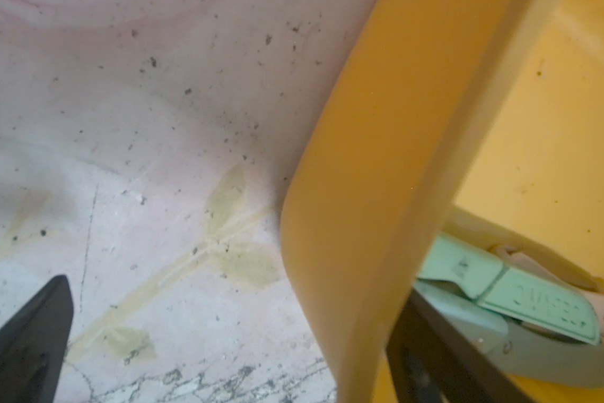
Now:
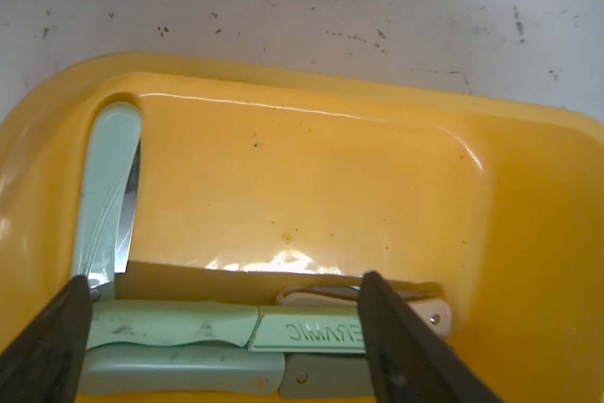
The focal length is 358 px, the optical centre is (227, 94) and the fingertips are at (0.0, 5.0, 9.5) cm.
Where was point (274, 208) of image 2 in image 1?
[525, 154]
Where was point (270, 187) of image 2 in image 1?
[532, 127]
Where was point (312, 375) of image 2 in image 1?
[514, 346]
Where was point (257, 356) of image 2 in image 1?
[484, 312]
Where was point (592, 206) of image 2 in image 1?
out of view
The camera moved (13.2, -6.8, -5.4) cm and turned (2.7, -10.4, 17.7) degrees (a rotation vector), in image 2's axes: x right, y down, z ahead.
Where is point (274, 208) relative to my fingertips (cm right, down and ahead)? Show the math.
Same point in image 1: (525, 154)
Lens distortion: small
Without the rotation = (525, 154) rotated by (-2.7, 10.4, -17.7) degrees = (665, 61)
Disparity in x = 665 - 274 = 391 px
Pixels from centre = 665 - 227 = 438 px
Depth = (focal length * move right - pixels from centre * move ahead) / disparity = (358 * 13.2 - 438 * (-5.4)) / 391 = (4725.6 - (-2365.2)) / 391 = 7090.8 / 391 = 18.1 cm
Right of the camera: about 2.4 cm
Down from the camera: about 5.5 cm
Offset = (right, down, depth) - fingertips = (2.4, 5.5, 18.1) - (0.0, 5.0, 9.5) = (2.4, 0.5, 8.6) cm
If I closed now, would that point be between the fingertips? no
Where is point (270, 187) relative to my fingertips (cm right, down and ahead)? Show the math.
Same point in image 1: (532, 127)
Lens distortion: small
Without the rotation = (532, 127) rotated by (-2.7, 10.4, -17.7) degrees = (662, 27)
Disparity in x = 662 - 270 = 392 px
Pixels from centre = 662 - 227 = 435 px
Depth = (focal length * move right - pixels from centre * move ahead) / disparity = (358 * 13.2 - 435 * (-5.4)) / 392 = (4725.6 - (-2349)) / 392 = 7074.6 / 392 = 18.0 cm
Right of the camera: about 2.2 cm
Down from the camera: about 4.4 cm
Offset = (right, down, depth) - fingertips = (2.2, 4.4, 18.0) - (0.0, 5.0, 9.5) = (2.2, -0.6, 8.5) cm
If I closed now, would that point be between the fingertips? no
